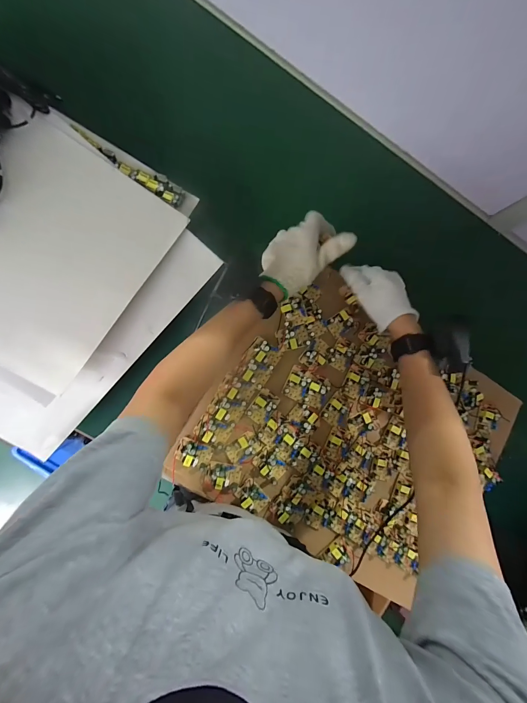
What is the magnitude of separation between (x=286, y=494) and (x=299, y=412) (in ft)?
0.418

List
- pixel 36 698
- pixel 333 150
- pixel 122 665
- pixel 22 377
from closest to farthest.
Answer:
pixel 36 698 → pixel 122 665 → pixel 22 377 → pixel 333 150

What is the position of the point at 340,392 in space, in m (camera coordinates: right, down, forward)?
(0.126, 0.067, 0.468)

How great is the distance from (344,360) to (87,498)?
1.248ft

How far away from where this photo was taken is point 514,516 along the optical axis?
699mm

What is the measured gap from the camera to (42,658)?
0.459ft

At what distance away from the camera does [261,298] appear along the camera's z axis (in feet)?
1.139

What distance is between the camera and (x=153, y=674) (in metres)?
0.155

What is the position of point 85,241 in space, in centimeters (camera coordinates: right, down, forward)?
(-27.4, -17.0, 44.0)

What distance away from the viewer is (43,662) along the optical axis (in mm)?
140

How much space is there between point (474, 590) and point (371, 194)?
792mm

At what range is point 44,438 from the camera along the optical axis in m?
0.431

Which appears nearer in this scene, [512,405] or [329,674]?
[329,674]

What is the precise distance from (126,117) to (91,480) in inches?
27.29

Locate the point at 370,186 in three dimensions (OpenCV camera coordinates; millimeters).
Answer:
(273, -423, 732)

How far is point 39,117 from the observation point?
1.392 feet

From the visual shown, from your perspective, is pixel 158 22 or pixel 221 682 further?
pixel 158 22

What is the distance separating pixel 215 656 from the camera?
176mm

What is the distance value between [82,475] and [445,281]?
31.11 inches

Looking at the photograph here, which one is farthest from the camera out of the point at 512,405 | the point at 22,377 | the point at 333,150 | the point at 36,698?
the point at 333,150

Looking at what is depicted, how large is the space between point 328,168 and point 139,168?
503mm

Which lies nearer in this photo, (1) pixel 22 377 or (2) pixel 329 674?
(2) pixel 329 674

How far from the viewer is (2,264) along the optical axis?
0.385 m
